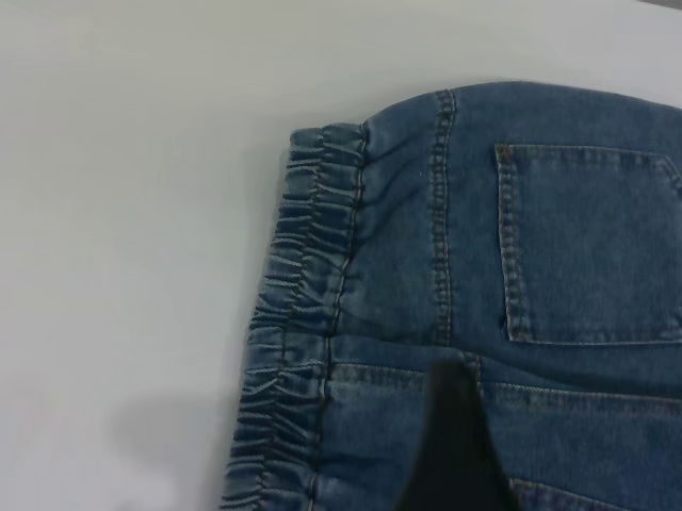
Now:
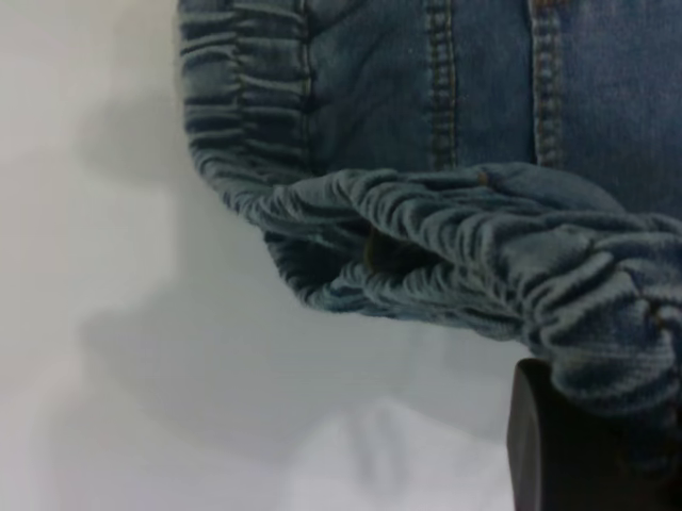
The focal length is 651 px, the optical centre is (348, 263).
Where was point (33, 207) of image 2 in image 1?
[145, 300]
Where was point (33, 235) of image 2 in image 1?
[142, 319]
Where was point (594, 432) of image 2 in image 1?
on the gripper
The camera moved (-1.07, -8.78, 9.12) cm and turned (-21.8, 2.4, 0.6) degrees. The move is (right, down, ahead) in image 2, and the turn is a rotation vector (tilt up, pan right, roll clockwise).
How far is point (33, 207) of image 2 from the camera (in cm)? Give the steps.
Match in image 1: (145, 300)
Lens distortion: small
With the camera's turn undone = (145, 300) rotated by (21.8, -2.4, -0.6) degrees = (102, 46)
Disparity in y = 46 - 207 = -161 px
Pixels from centre = 46 - 263 = -217 px
Depth = (focal length * move down - pixels from centre * move ahead) / disparity = (651 * (-8.78) - (-217) * 9.12) / (-161) = (-5715.78 - (-1979.04)) / (-161) = -3736.74 / (-161) = 23.2 cm
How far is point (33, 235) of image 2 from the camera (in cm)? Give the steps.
Match in image 1: (142, 319)
Lens distortion: small
With the camera's turn undone = (142, 319) rotated by (21.8, -2.4, -0.6) degrees = (101, 67)
Disparity in y = 67 - 235 = -168 px
Pixels from centre = 67 - 263 = -196 px
Depth = (focal length * move down - pixels from centre * move ahead) / disparity = (651 * (-8.78) - (-196) * 9.12) / (-168) = (-5715.78 - (-1787.52)) / (-168) = -3928.26 / (-168) = 23.4 cm
